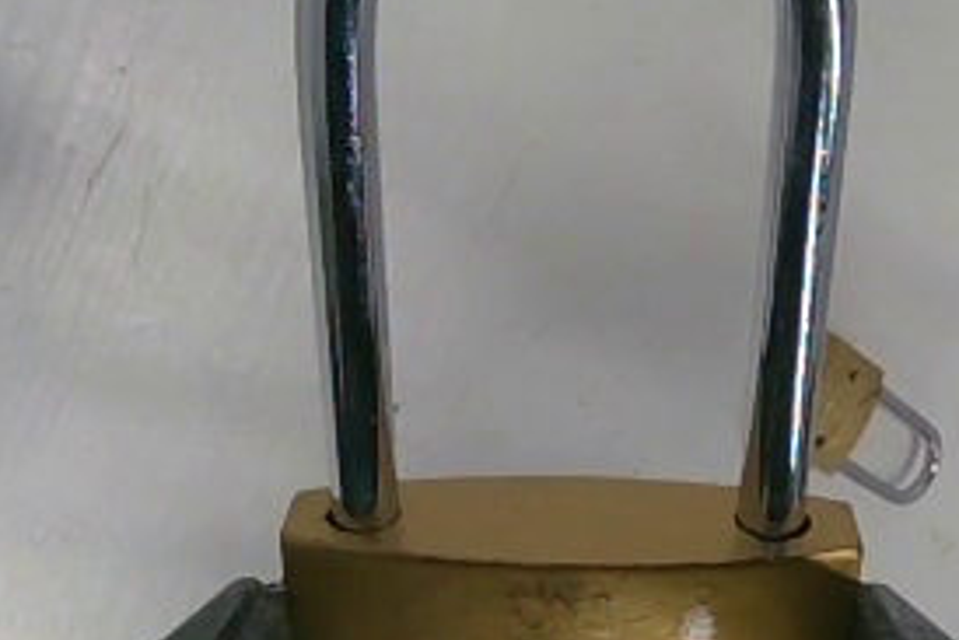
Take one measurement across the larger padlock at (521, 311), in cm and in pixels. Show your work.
Actual span: about 4.5 cm
Opposite edges: (320, 311), (824, 311)
Span in the image = 824 - 320 = 504 px
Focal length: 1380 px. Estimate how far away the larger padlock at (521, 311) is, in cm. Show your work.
Distance from the camera = focal length * actual span / span in the image = 1380 * 4.5 / 504 = 12.3 cm
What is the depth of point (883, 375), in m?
0.36
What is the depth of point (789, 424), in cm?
12.8
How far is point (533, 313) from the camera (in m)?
0.28
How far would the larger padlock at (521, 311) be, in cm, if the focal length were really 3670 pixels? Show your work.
Distance from the camera = focal length * actual span / span in the image = 3670 * 4.5 / 504 = 32.8 cm
